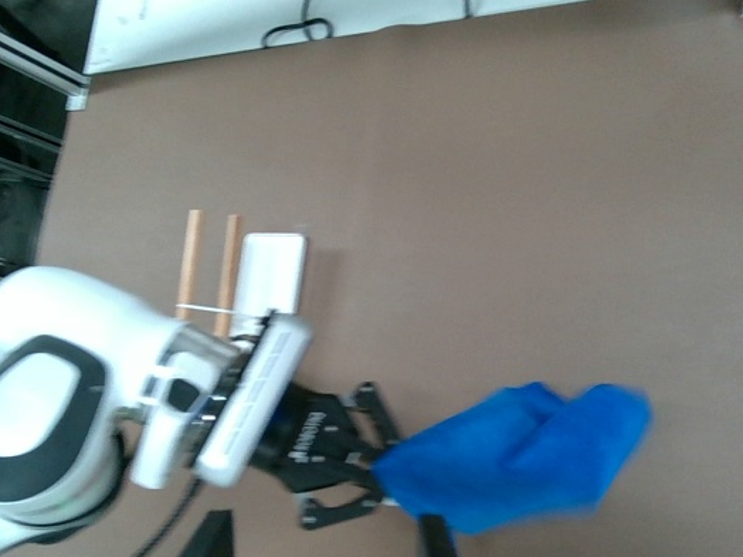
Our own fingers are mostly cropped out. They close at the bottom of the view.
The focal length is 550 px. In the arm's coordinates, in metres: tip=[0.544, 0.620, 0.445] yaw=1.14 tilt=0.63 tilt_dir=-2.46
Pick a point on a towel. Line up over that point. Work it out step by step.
Towel: pixel (516, 458)
Spot straight below the gripper: (561, 466)
Offset right in the picture ≈ -0.028 m
Offset up in the picture ≈ 0.006 m
Picture right, in the arm's axes = (cos(yaw), sin(yaw)) = (cos(1.14), sin(1.14)) = (0.418, 0.909)
Picture up, in the arm's axes = (-sin(yaw), cos(yaw)) = (-0.909, 0.418)
Move = offset right × picture right + offset up × picture up = -0.028 × (0.418, 0.909) + 0.006 × (-0.909, 0.418) = (-0.017, -0.023) m
New position = tip + move = (0.544, 0.620) + (-0.017, -0.023) = (0.527, 0.597) m
Length of the move = √((-0.017)² + (-0.023)²) = 0.029 m
Lined up to begin with (within 0.02 m)? 0.029 ≥ 0.02, so no
